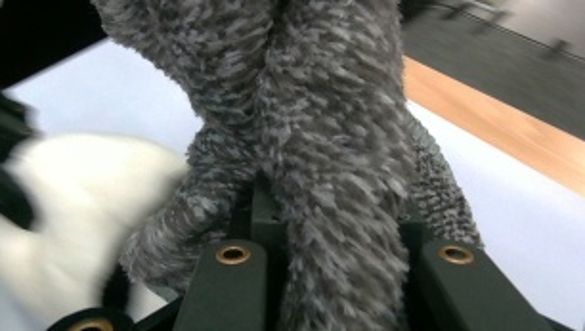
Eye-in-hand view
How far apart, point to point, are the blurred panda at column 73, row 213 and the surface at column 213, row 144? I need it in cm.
About 14.1 cm.
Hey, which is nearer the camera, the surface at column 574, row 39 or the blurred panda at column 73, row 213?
the blurred panda at column 73, row 213
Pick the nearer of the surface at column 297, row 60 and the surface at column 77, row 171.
That's the surface at column 297, row 60.
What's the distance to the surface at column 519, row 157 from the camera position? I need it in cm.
38.0 cm.
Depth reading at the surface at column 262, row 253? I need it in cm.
Somewhere near 7.2 cm.
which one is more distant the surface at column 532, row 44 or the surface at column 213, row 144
Farther: the surface at column 532, row 44
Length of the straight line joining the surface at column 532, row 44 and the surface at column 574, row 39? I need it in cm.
~14.5 cm
